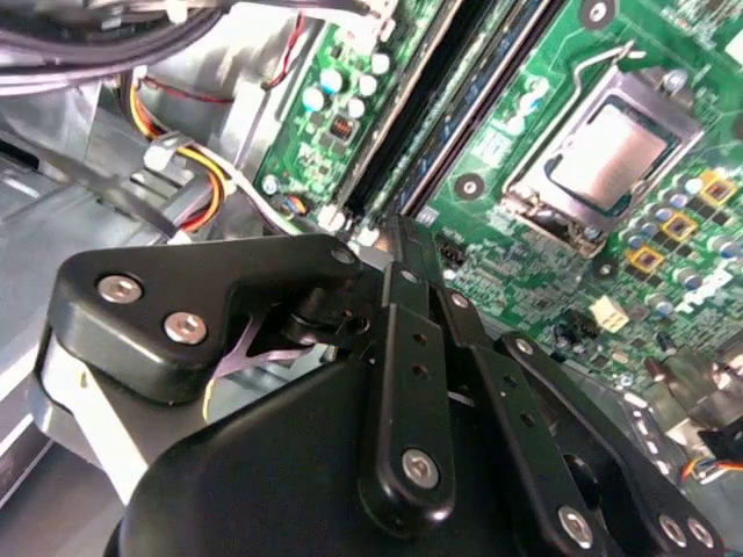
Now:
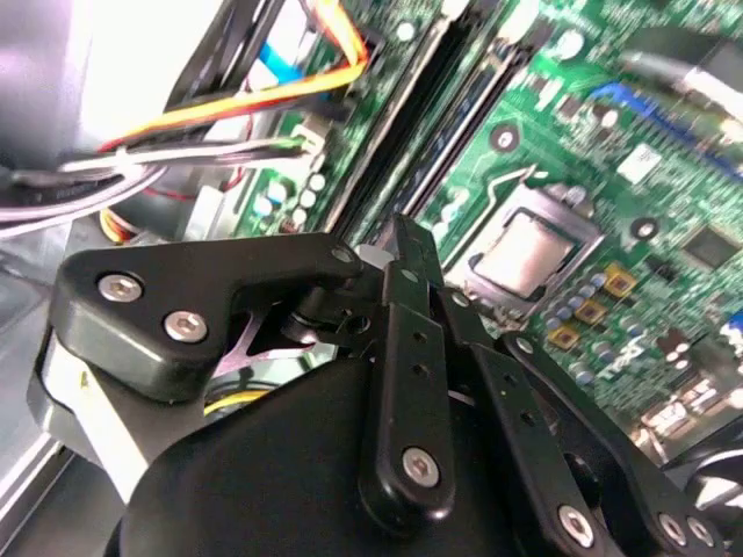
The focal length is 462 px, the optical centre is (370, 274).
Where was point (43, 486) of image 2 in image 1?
hidden
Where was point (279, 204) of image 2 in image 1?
[332, 97]
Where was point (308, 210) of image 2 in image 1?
[366, 102]
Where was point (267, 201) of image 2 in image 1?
[319, 92]
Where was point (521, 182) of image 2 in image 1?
[614, 64]
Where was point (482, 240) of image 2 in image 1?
[562, 139]
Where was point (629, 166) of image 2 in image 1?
[738, 45]
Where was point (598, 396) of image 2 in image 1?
[674, 334]
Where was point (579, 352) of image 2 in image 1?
[658, 280]
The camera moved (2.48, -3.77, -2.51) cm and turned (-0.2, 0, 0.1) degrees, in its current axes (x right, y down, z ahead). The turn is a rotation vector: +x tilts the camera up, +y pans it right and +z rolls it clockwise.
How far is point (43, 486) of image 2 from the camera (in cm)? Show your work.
Same point in image 1: hidden, so can't triangulate
Estimated depth ≈ 19.0 cm
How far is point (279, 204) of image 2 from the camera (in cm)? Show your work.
Same point in image 1: (332, 97)
Lens distortion: small
Without the rotation = (332, 97) rotated by (0.2, 0, -0.1) degrees = (332, 95)
Parallax in y = 95 - 204 = -109 px
Pixels from centre = 95 - 274 = -179 px
Depth = (focal length * move down - pixels from centre * move ahead) / parallax = (462 * (-3.77) - (-179) * (-2.51)) / (-109) = (-1741.74 - 449.29) / (-109) = -2191.03 / (-109) = 20.1 cm
